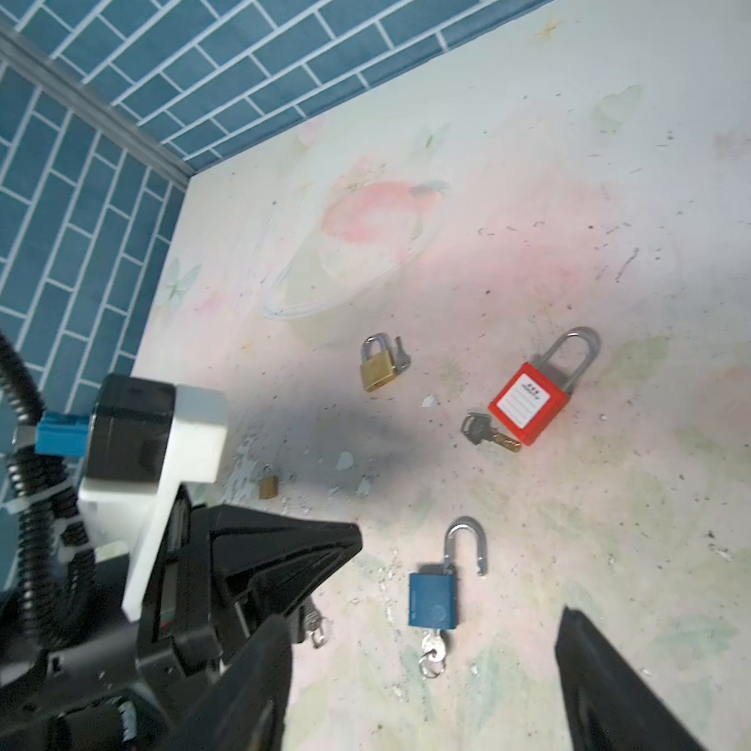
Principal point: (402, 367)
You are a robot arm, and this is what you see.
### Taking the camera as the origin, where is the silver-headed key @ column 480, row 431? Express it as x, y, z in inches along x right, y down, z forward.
(2.0, 1.2, 13.6)

